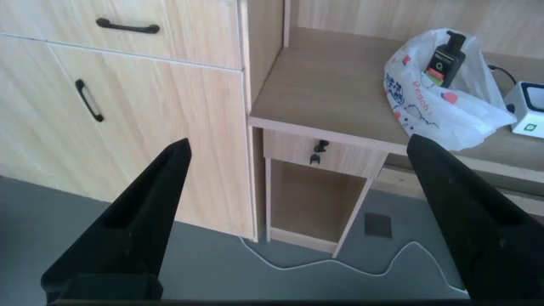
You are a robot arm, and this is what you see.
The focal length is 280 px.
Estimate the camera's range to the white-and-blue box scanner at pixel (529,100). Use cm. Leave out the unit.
53.8

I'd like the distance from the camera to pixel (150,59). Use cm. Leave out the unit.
51.6

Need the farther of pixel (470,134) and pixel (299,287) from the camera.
pixel (299,287)

